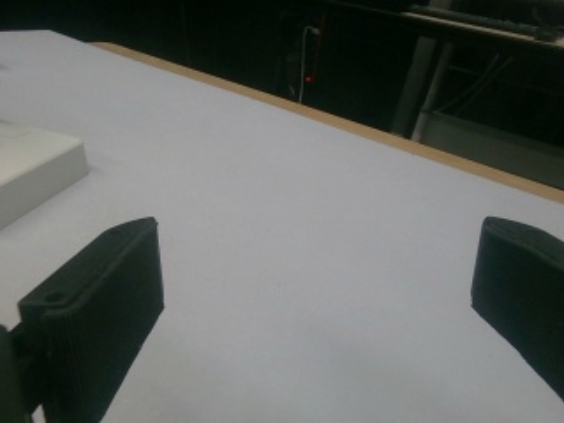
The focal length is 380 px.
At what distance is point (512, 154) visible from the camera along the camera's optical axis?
5.432ft

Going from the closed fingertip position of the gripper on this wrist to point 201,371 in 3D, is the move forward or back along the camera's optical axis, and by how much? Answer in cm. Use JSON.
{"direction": "forward", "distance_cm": 3.9}

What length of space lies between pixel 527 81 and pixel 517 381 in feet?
6.17

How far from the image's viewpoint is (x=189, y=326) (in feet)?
0.55

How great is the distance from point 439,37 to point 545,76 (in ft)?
2.59

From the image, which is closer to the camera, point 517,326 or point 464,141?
point 517,326

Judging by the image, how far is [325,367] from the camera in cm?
16.2

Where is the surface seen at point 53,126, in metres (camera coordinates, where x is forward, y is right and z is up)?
(0.320, -0.194, 0.073)

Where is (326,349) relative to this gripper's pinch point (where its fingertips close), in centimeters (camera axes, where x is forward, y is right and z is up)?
(5.8, 1.3, -5.5)

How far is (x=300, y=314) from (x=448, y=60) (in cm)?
177.5

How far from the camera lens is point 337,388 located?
15.5cm

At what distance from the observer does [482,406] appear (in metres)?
0.16

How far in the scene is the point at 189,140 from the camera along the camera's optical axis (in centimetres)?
33.8

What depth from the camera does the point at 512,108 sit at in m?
1.72

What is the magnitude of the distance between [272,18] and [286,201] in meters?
1.71

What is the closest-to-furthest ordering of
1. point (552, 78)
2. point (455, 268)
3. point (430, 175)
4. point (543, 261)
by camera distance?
point (543, 261) → point (455, 268) → point (430, 175) → point (552, 78)

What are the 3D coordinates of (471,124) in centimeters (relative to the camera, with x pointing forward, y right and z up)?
(172.4, 84.9, 39.2)

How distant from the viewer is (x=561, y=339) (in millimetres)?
75

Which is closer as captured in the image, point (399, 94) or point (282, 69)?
point (399, 94)

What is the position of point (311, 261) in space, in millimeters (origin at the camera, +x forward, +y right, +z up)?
(221, 17, -29)

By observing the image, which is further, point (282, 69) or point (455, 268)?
point (282, 69)

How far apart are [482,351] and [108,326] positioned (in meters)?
0.18

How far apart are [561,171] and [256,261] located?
70.86 inches

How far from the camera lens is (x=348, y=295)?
20.2 centimetres

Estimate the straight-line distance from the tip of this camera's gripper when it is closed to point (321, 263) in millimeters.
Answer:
113

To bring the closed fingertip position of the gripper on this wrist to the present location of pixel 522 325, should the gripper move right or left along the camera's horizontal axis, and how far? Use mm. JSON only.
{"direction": "right", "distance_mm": 46}

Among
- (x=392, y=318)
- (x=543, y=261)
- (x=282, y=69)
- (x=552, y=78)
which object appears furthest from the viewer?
(x=282, y=69)
